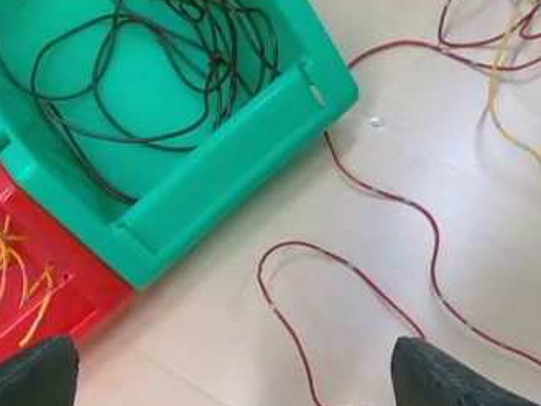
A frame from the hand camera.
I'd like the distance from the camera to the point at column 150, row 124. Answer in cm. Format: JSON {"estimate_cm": 30.7}
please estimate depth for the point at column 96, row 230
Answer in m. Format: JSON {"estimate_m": 0.240}
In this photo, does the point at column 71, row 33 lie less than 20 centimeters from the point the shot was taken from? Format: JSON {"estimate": false}
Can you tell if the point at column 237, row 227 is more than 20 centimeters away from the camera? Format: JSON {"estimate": true}
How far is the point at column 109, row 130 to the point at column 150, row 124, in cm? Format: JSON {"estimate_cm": 2.1}
